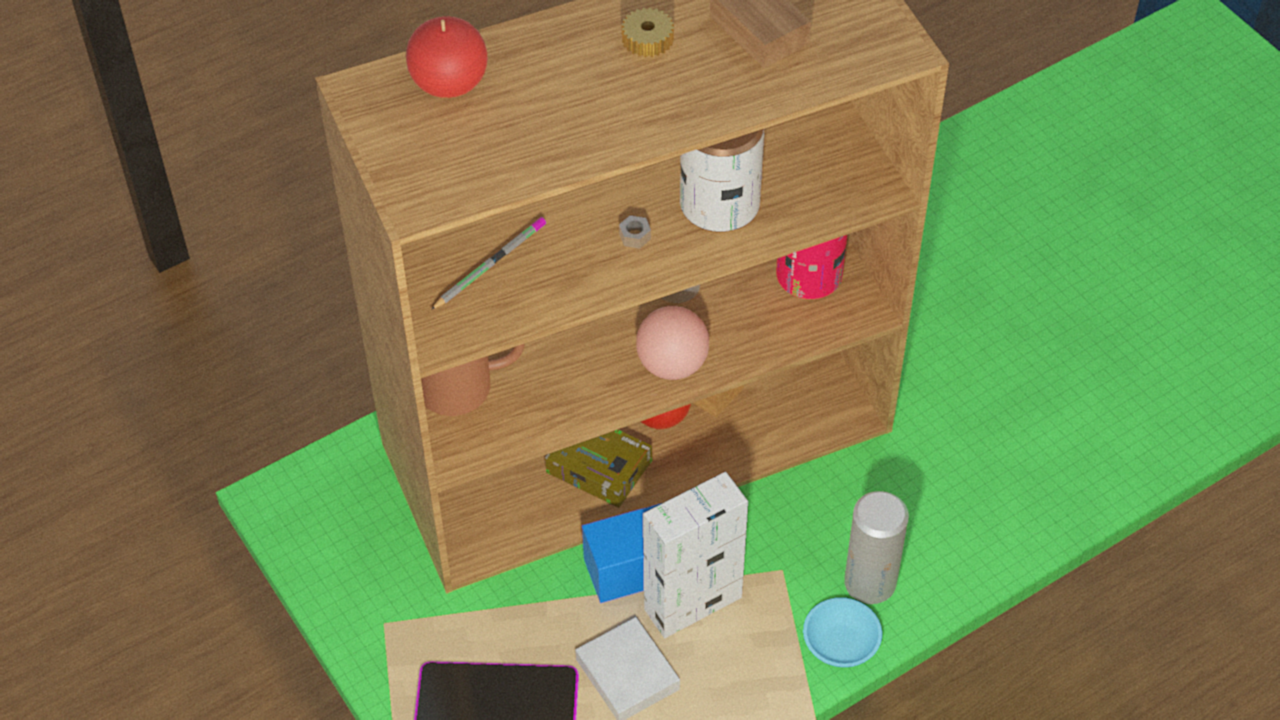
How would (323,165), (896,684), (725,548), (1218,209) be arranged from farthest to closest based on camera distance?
(323,165) > (896,684) > (1218,209) > (725,548)

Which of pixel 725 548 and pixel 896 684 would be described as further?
pixel 896 684

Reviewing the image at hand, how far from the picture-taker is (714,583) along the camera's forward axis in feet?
6.84

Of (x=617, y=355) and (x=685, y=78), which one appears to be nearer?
(x=685, y=78)

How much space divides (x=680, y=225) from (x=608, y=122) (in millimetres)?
197

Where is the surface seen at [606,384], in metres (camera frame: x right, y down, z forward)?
(-0.033, 0.024, 2.071)

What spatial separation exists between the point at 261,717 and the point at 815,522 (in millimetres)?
1193

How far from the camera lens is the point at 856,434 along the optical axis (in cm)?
225.5

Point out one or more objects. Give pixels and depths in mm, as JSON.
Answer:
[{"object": "bowl", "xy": [842, 632], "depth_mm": 2114}, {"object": "gear", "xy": [647, 32], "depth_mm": 1826}]

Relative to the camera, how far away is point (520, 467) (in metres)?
2.23

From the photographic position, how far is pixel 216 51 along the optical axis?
3888mm

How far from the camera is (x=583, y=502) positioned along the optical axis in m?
2.21

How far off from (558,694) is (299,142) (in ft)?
6.23

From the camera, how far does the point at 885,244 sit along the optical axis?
2.08m

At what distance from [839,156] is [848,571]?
42.0 centimetres

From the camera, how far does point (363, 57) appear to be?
12.716ft

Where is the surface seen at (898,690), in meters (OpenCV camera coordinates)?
(0.377, 0.482, 3.092)

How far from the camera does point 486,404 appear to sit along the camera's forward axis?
2058mm
